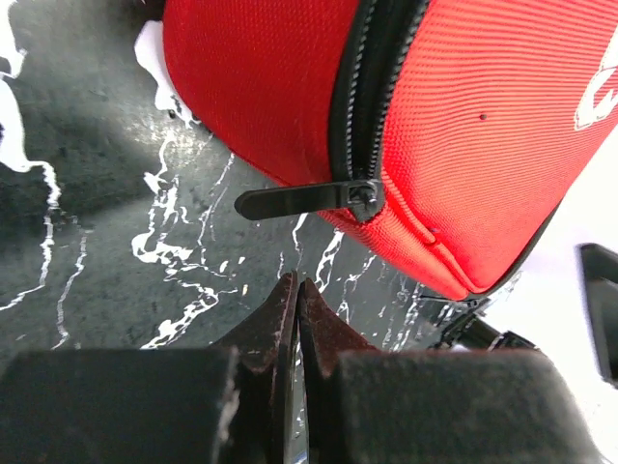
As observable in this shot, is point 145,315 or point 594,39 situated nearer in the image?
point 594,39

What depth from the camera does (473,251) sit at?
7.46 inches

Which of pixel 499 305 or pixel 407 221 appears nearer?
pixel 407 221

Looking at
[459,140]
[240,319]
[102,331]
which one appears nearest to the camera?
[459,140]

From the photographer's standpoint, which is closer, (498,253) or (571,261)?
(498,253)

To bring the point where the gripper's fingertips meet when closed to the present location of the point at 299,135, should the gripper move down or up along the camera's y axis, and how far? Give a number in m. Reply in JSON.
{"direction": "up", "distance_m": 0.045}

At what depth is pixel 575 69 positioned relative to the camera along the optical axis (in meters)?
0.135

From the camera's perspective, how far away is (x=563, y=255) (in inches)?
32.51

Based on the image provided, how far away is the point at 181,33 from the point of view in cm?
11.7

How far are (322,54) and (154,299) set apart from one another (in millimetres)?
147

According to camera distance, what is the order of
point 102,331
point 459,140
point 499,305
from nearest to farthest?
point 459,140 → point 102,331 → point 499,305

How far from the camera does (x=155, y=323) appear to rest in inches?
7.62

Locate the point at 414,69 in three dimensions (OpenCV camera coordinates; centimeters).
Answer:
(2.6, -3.9, 8.8)

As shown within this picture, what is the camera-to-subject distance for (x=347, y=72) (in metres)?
0.079

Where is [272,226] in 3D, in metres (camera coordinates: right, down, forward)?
(-0.017, -0.005, 0.220)

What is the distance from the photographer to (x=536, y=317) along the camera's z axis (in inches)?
35.58

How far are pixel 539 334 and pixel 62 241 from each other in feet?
3.411

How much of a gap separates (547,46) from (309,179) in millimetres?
86

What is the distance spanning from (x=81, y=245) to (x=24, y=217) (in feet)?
0.075

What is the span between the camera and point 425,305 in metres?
0.502

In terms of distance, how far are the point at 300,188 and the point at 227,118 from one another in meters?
0.045

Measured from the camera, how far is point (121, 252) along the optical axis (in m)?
0.161

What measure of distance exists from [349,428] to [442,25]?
0.089m

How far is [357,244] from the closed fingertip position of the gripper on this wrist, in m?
0.156

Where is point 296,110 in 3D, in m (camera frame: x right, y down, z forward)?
(-0.001, -0.031, 0.096)

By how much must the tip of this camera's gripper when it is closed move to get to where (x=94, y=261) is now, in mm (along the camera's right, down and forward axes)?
(-84, -8, 5)

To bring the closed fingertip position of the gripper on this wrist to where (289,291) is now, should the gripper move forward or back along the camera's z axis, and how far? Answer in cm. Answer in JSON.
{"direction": "back", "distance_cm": 2.6}
